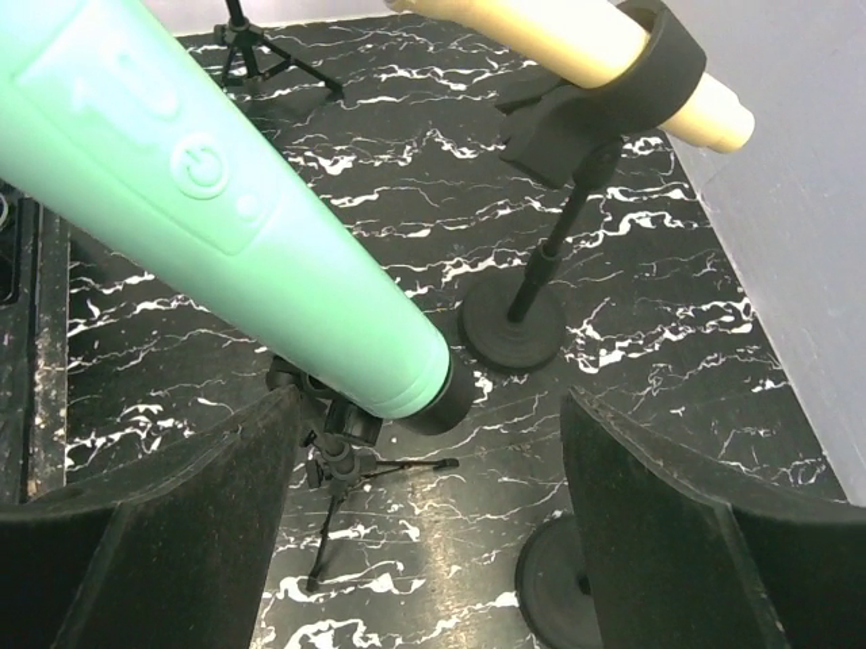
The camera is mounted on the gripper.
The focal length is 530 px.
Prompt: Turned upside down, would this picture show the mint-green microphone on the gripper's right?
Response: yes

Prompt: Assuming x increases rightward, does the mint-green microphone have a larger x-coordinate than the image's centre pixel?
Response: no

